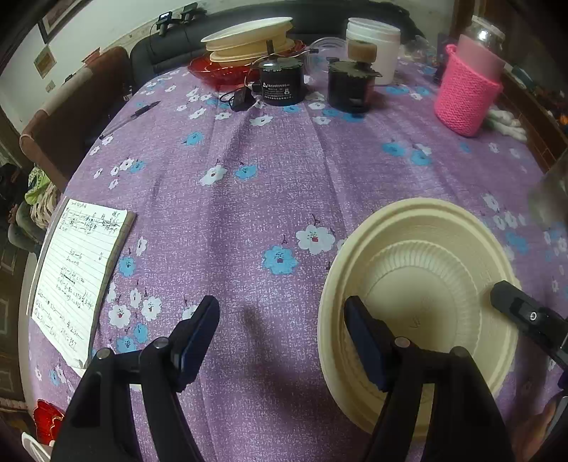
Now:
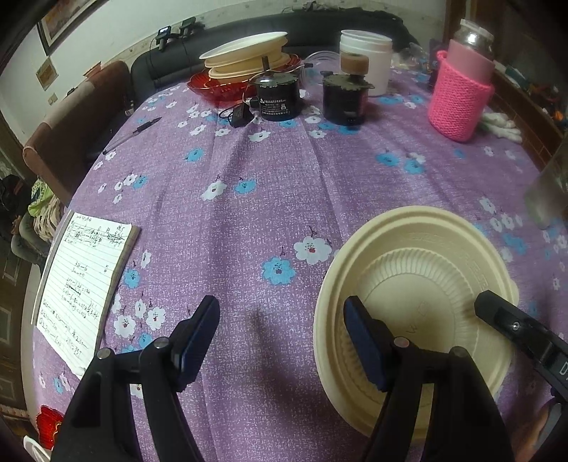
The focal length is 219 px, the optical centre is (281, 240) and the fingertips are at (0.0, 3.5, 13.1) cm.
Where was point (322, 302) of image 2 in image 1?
[327, 295]
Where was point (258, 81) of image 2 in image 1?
[262, 65]
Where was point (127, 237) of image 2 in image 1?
[123, 223]
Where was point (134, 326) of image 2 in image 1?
[129, 316]
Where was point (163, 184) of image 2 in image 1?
[160, 168]
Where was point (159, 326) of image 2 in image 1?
[155, 316]
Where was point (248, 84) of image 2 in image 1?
[251, 68]
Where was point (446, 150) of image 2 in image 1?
[451, 143]
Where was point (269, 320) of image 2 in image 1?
[269, 312]
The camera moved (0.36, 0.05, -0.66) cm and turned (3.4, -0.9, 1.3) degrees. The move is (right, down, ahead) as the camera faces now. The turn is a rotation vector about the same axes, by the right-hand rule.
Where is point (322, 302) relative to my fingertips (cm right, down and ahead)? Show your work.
In image 1: (327, 295)
Lens distortion: small
Without the rotation = (327, 295) rotated by (-3.4, 0.9, -1.3) degrees = (333, 308)
Shift in x = 333 - 322 = 11 px
Pixels from centre = 333 - 281 = 52 px
Depth = (focal length * move right - pixels from centre * move ahead) / shift = (219 * 0.36 - 52 * (-0.66)) / 11 = (78.84 - (-34.32)) / 11 = 113.16 / 11 = 10.3 cm
Right of the camera = (x - centre x) * depth / focal length = (322 - 281) * 10.3 / 219 = 1.9 cm
Down from the camera = (y - centre y) * depth / focal length = (302 - 240) * 10.3 / 219 = 2.9 cm
From the fingertips = (right, down, depth) - fingertips = (1.9, 2.9, 10.3) - (0.0, 3.5, 13.1) = (1.9, -0.6, -2.8) cm
Between the fingers? maybe
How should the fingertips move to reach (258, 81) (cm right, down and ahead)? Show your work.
In image 1: (262, 65)
Lens distortion: too large to triangulate
Depth ≈ 21.9 cm
Right of the camera ≈ -2.8 cm
Down from the camera ≈ -19.8 cm
From the fingertips = (right, down, depth) - fingertips = (-2.8, -19.8, 21.9) - (0.0, 3.5, 13.1) = (-2.8, -23.3, 8.8) cm
Between the fingers? no
